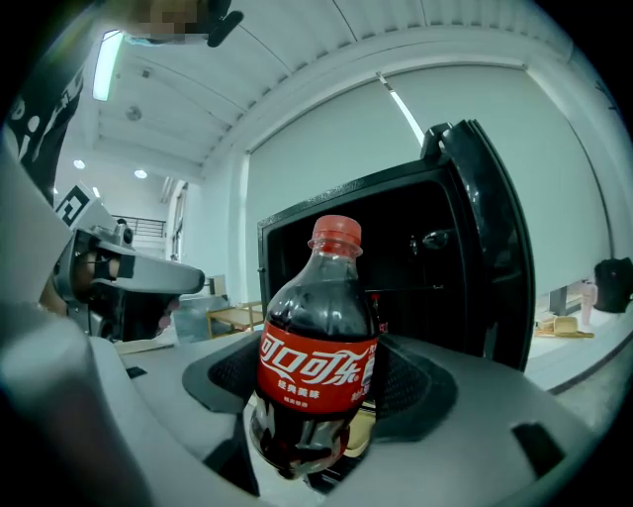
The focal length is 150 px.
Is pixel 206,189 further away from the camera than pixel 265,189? Yes.
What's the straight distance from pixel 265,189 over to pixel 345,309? 164 centimetres.
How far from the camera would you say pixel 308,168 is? 119 centimetres.
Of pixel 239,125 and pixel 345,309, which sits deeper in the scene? Pixel 239,125.
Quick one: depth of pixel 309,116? 124 centimetres.
